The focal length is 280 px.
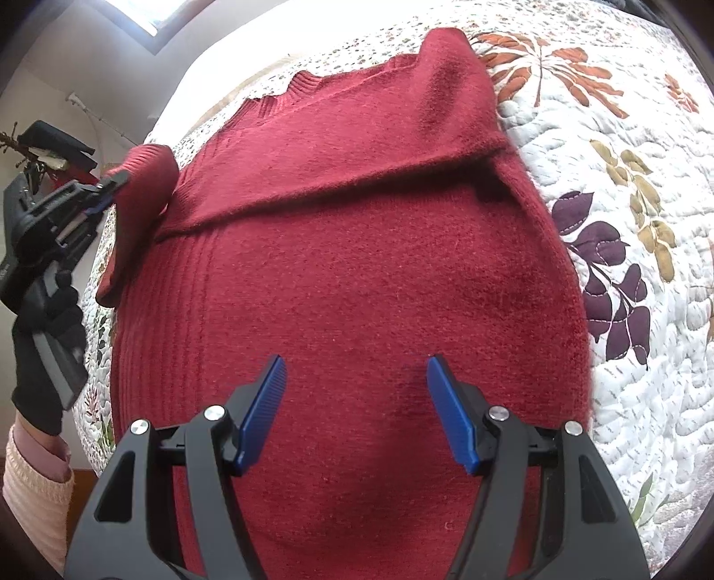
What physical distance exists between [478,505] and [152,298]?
1.054ft

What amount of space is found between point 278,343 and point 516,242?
0.143 metres

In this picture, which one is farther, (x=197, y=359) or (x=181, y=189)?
(x=181, y=189)

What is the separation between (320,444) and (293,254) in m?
0.118

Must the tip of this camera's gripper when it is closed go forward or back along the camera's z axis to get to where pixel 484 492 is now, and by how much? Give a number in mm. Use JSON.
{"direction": "back", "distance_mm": 82}

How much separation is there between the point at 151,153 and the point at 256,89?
0.229m

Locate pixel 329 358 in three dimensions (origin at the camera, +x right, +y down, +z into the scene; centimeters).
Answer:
(-1.5, 3.5, 14.4)

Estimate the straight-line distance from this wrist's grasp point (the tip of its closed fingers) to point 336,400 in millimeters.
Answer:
24

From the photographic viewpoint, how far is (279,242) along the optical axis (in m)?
0.183

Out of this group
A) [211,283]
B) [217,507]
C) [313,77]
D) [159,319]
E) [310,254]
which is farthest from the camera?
[313,77]

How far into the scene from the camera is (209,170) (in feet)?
0.899

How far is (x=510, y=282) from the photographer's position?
0.365ft

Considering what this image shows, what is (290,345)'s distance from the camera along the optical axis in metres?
0.155

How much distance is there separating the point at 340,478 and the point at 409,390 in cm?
6.3

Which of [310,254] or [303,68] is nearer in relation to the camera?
[310,254]

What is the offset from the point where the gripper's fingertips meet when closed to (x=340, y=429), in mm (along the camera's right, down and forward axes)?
(-10, 34, 1)

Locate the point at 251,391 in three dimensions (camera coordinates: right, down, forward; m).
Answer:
(-0.038, 0.035, 0.088)

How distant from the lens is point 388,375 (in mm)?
129

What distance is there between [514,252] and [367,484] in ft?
0.447

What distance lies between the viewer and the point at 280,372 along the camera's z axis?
4.35 inches

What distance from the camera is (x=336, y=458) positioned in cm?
12.6

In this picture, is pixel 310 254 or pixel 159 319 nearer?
pixel 310 254

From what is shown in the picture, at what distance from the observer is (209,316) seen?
18.7 centimetres

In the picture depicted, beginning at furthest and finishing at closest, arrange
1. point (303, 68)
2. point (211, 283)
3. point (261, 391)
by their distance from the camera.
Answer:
point (303, 68) → point (211, 283) → point (261, 391)

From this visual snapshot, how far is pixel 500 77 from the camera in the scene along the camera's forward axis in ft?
0.454

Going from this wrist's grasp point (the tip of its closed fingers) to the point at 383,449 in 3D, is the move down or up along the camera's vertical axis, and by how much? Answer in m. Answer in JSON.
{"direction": "down", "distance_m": 0.041}

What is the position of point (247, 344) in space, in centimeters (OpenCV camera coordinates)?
(-7.2, 3.3, 16.7)
